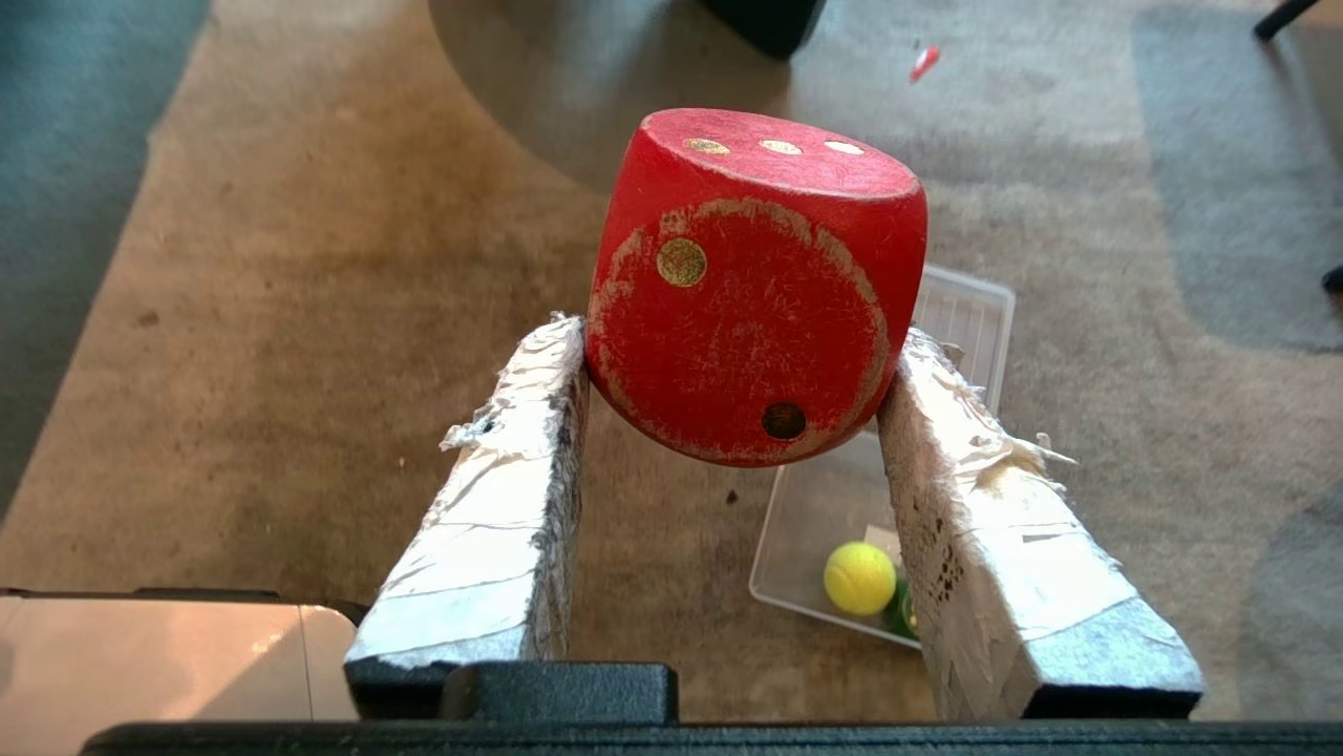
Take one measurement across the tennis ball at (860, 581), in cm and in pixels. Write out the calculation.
True size ≈ 6.9 cm
Endpoints: (860, 540), (860, 616)
Size in pixels = 616 − 540 = 76 px
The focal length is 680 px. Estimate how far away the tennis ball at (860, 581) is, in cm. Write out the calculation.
Distance from the camera = focal length × true size / size in pixels = 680 × 6.9 / 76 = 61.7 cm
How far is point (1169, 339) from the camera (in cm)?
77.0
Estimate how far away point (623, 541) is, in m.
0.690
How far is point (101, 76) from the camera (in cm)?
90.0
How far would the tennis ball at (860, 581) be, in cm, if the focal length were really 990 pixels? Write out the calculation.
Distance from the camera = focal length × true size / size in pixels = 990 × 6.9 / 76 = 89.9 cm
